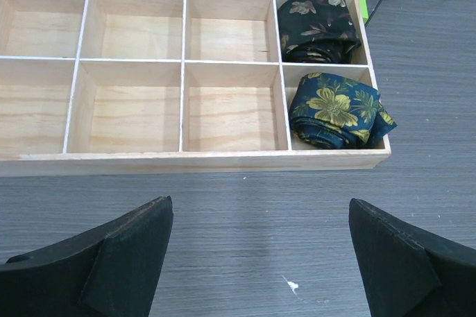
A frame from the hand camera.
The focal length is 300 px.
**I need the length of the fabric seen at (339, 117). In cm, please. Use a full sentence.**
Lengthwise, the fabric seen at (339, 117) comes in at around 10.7 cm.

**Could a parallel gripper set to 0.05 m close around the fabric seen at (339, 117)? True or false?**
false

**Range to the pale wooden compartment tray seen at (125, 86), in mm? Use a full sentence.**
The pale wooden compartment tray seen at (125, 86) is at a depth of 359 mm.

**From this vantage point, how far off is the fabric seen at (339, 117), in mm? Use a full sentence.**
The fabric seen at (339, 117) has a depth from the camera of 302 mm.

